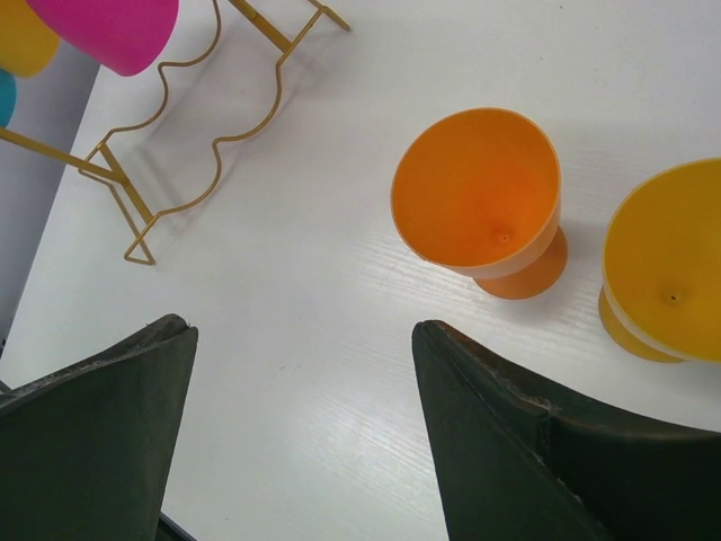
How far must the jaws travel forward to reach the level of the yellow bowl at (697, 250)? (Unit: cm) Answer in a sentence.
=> Only counting the approach direction, the yellow bowl at (697, 250) is forward of the fingertip plane by 8.5cm.
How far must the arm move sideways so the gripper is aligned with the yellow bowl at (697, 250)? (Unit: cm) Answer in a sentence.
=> Taken left-right from the claw, the yellow bowl at (697, 250) is located 20.3cm to the right.
